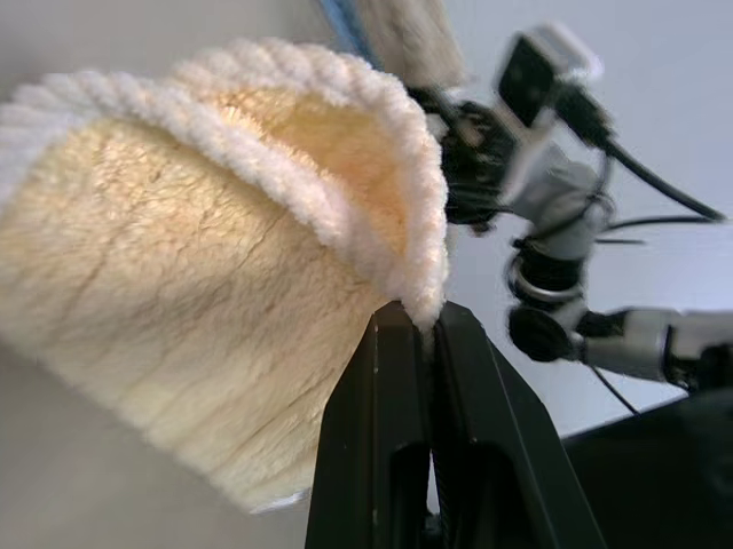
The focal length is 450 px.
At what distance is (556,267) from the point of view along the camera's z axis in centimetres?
37.3

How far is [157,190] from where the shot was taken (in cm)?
10.0

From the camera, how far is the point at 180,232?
0.105m

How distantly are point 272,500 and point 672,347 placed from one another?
34.7cm

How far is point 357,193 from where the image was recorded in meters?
0.101

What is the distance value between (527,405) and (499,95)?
24.3 cm

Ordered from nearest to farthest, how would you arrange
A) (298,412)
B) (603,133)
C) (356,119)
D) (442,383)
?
(442,383) → (356,119) → (298,412) → (603,133)

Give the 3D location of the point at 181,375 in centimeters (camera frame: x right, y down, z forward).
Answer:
(-5.2, 2.7, 12.5)

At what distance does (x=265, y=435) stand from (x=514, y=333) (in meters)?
0.338

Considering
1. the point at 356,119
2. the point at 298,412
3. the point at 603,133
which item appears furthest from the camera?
the point at 603,133

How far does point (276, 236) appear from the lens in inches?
4.34

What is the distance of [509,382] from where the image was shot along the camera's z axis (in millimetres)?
73

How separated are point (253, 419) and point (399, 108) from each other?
0.296 feet

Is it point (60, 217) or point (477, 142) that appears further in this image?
point (477, 142)

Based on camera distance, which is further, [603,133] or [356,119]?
[603,133]

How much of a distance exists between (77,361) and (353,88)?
10.1 cm

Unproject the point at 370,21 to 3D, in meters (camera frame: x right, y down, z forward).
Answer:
(0.002, -0.217, 0.378)

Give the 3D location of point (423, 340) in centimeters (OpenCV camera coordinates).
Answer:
(1.0, 1.1, 8.0)

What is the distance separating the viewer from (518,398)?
70mm

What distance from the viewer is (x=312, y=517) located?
0.058m

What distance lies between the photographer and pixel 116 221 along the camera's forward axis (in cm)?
10.0

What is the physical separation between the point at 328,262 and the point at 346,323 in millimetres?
17
